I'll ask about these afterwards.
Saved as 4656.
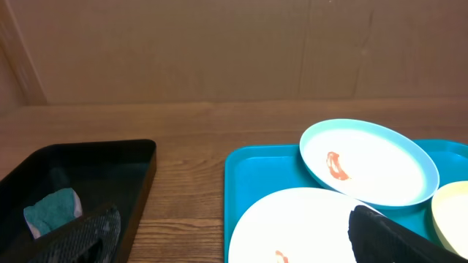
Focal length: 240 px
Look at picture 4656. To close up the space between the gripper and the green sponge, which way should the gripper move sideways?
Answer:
Left.
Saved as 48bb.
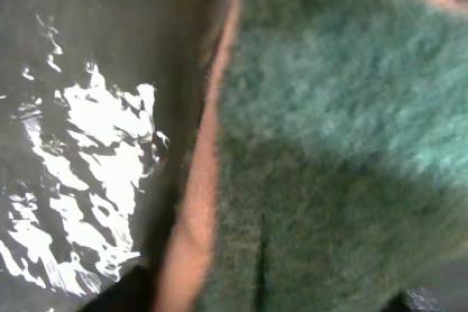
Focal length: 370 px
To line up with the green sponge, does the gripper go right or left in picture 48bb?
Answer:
Right.
